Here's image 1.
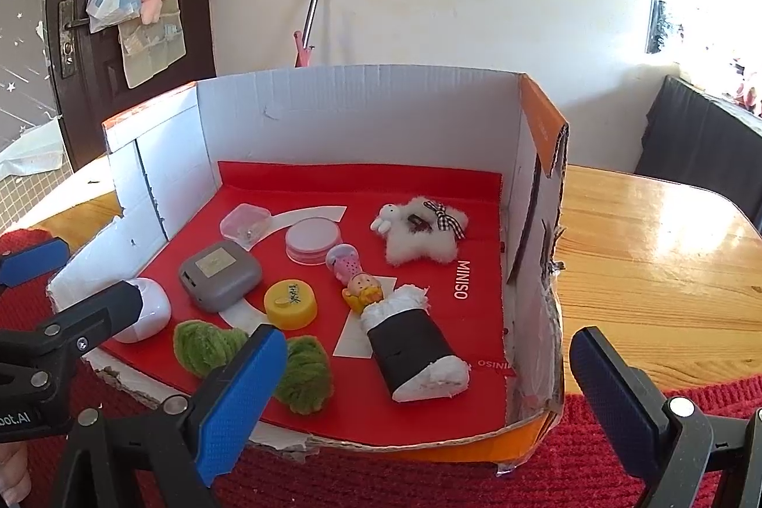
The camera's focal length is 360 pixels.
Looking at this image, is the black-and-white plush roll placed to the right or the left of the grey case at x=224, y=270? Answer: right
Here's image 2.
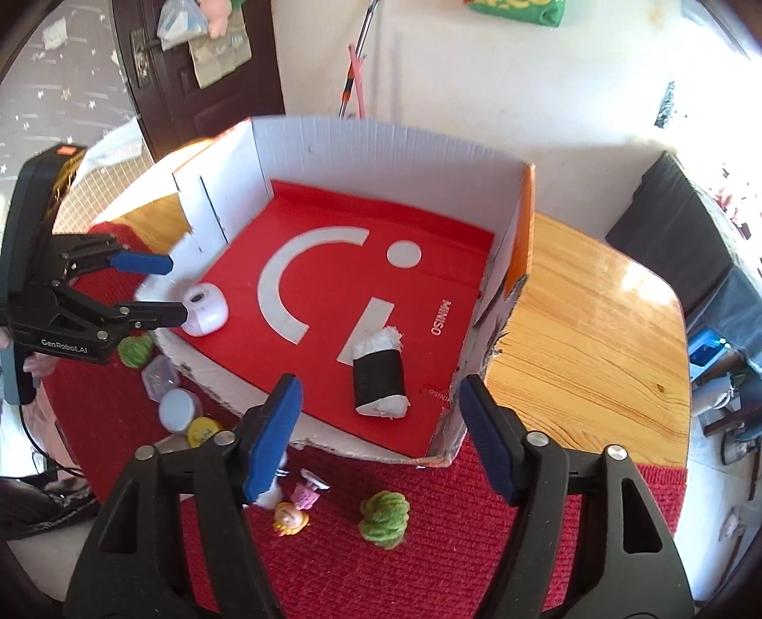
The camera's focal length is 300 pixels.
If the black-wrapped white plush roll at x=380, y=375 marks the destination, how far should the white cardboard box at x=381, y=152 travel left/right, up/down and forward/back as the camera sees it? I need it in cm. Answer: 0.3 centimetres left; 18.4 centimetres down; 3.8 centimetres back
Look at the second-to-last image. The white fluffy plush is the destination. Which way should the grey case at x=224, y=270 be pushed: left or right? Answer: right
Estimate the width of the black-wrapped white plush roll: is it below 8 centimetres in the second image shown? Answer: yes
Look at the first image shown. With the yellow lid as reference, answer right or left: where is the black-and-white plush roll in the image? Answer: right
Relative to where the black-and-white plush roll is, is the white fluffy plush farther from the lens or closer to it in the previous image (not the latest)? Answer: farther
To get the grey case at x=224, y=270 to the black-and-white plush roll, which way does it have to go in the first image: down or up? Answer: down
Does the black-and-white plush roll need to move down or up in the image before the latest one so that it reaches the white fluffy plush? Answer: up
